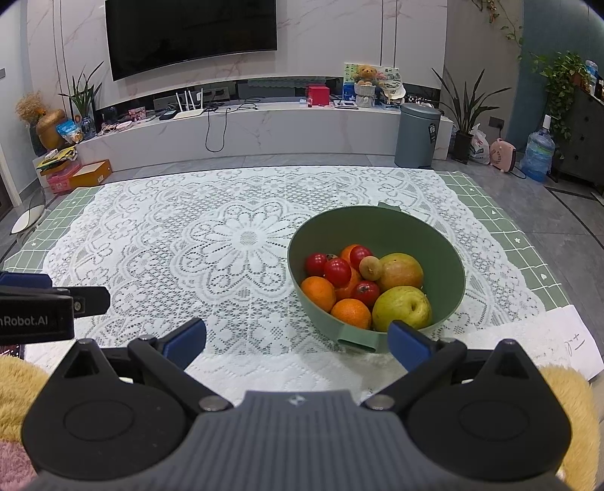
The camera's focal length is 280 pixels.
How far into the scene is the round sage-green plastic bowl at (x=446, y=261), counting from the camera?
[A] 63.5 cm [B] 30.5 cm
B
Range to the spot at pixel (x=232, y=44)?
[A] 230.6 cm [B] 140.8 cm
B
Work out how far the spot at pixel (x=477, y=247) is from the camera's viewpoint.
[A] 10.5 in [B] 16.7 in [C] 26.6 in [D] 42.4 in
B
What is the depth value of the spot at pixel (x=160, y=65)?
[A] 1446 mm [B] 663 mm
A
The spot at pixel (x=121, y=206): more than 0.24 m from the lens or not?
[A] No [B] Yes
B
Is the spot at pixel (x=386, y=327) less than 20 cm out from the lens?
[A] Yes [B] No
B
